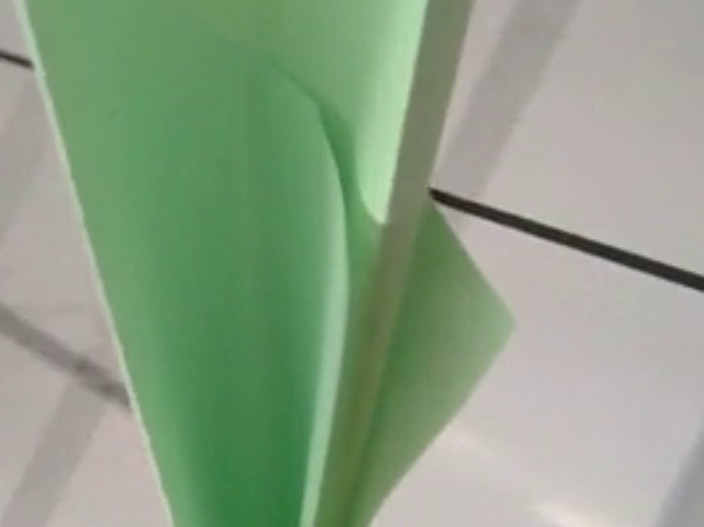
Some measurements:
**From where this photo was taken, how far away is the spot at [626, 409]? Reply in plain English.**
It's about 26.8 cm away.

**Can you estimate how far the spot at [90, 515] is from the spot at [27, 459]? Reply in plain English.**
It comes to 4.0 cm.

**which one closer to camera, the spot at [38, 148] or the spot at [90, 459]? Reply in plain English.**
It's the spot at [90, 459].

